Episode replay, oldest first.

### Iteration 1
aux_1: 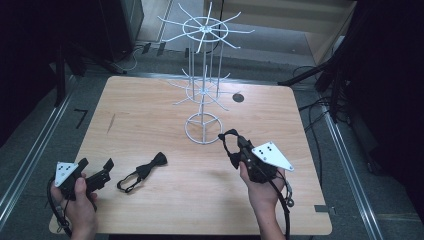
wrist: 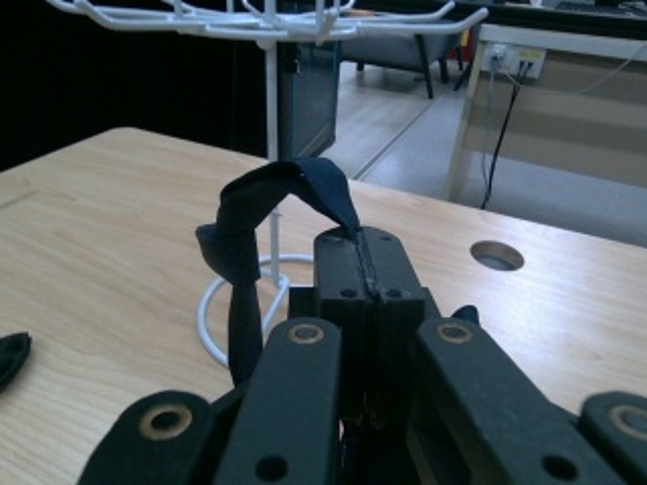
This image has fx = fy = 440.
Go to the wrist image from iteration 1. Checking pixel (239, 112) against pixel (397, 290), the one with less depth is pixel (397, 290).
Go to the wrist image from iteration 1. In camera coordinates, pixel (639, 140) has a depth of 125cm.

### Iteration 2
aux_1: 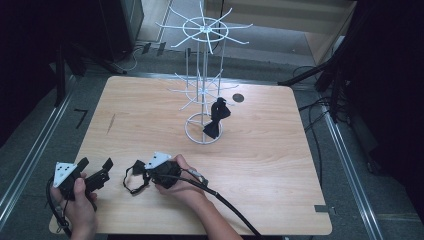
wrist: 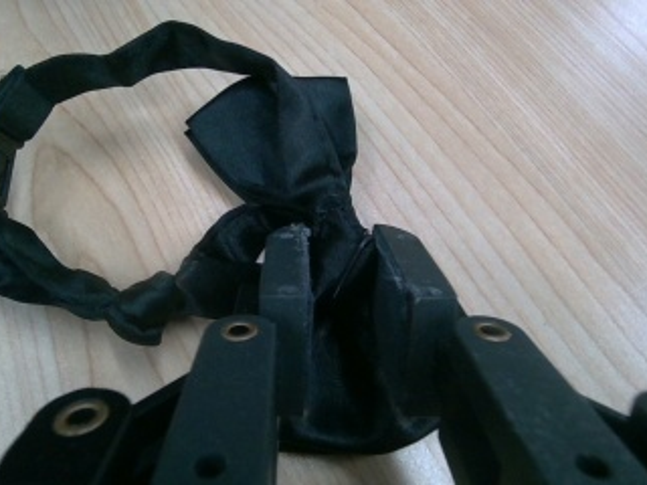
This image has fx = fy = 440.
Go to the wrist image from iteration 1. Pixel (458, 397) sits 6cm from the camera.
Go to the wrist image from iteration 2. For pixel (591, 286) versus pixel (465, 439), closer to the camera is pixel (465, 439).
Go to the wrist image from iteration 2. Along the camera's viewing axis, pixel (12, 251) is 9cm out.
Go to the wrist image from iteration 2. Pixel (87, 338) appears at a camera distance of 10cm.
